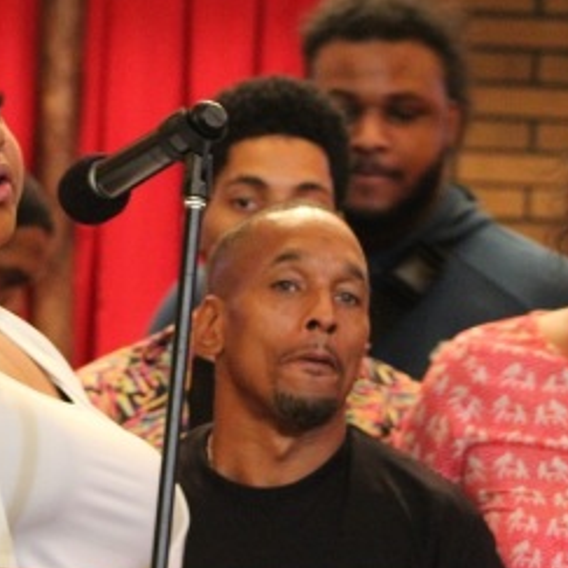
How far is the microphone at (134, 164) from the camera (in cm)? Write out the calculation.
Edge pixels: (64, 213), (216, 102)
True span across the view ≈ 18.7 cm
Span in pixels = √((216 - 64)² + (213 - 102)²) = 188 px
Focal length ≈ 4290 px
Distance from the camera = focal length · true span / span in pixels = 4290 · 18.7 / 188 = 426.7 cm
